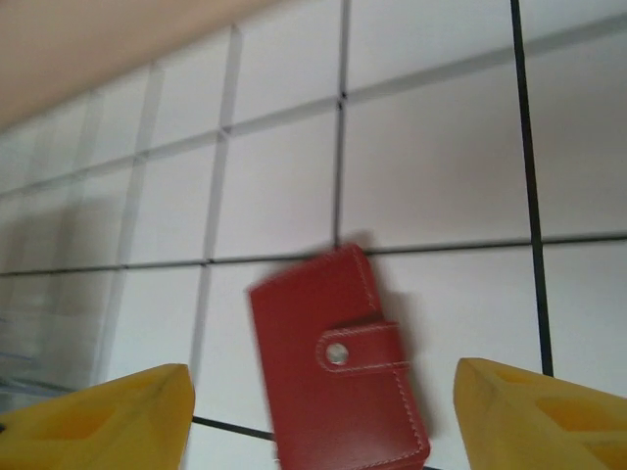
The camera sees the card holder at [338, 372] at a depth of eighteen centimetres.
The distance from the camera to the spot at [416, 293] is nineteen centimetres.
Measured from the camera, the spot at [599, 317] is fifteen centimetres away.
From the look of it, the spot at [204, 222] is twenty-eight centimetres from the camera.
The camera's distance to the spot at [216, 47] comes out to thirty-three centimetres.
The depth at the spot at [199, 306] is twenty-six centimetres.
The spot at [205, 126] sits thirty-one centimetres from the camera.
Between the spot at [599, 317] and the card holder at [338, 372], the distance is eleven centimetres.
